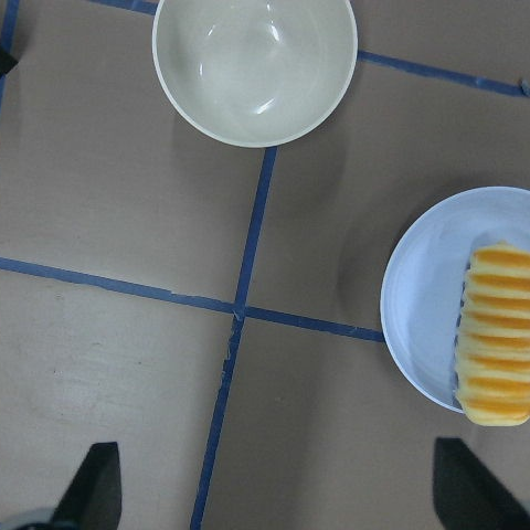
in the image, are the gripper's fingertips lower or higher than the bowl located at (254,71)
lower

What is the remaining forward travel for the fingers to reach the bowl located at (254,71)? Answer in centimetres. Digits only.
29.6

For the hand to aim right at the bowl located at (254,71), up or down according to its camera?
up

